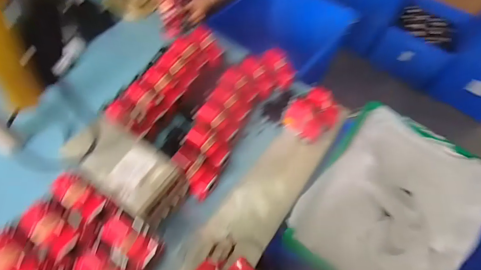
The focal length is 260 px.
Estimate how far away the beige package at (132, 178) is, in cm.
61.2
